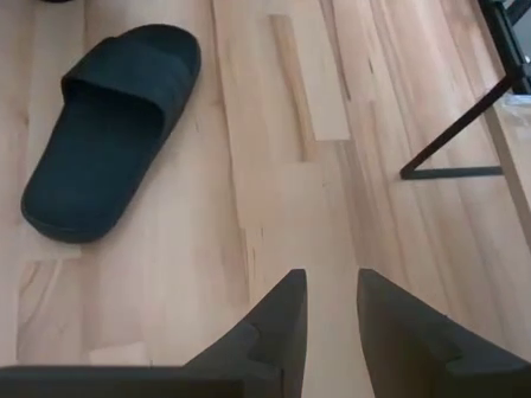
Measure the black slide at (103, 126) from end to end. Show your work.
Real size ≈ 22.5 cm
Edges: (40, 232), (164, 25)
Size in the image = √((164 - 40)² + (232 - 25)²) = 241 px
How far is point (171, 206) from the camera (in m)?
0.363
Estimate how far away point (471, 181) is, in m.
0.450
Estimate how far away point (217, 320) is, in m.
0.339
